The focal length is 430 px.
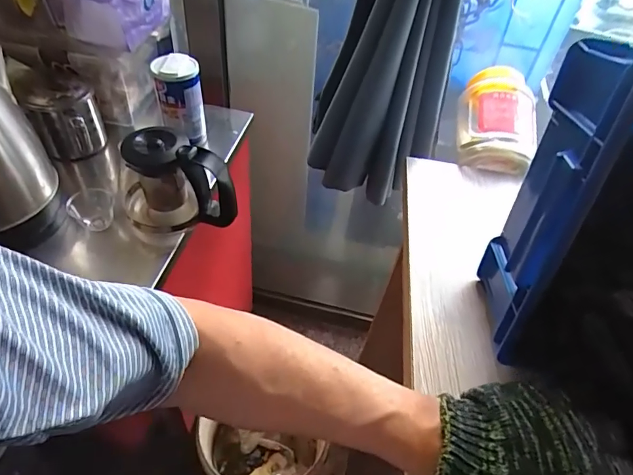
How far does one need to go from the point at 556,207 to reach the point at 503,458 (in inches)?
7.29

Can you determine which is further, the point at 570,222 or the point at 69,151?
the point at 69,151

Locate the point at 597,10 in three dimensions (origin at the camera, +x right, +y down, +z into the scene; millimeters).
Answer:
(1328, -1070, 2044)

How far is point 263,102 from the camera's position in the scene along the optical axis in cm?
101.4

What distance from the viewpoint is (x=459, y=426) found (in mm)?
327

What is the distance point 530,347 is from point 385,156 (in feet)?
1.239

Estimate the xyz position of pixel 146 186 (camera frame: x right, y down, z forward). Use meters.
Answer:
(-0.208, -0.062, 0.532)

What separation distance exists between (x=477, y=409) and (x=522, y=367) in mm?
74

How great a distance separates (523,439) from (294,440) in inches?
30.82

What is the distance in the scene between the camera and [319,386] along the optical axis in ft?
1.083

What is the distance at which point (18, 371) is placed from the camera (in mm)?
223

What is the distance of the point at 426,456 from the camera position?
324mm

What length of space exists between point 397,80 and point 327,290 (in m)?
1.033

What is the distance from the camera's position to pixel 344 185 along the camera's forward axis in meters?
0.682

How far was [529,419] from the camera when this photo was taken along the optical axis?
1.052ft

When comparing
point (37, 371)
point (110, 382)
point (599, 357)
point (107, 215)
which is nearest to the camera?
point (37, 371)

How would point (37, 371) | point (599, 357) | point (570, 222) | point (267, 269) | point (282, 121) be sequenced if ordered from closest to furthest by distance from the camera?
point (37, 371) < point (570, 222) < point (599, 357) < point (282, 121) < point (267, 269)

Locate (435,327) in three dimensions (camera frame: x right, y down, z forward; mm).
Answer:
(123, 93, 449)

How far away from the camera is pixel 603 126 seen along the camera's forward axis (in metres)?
0.287

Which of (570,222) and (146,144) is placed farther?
(146,144)

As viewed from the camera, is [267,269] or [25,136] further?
[267,269]

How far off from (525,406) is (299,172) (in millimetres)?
1025

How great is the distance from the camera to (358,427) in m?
0.326
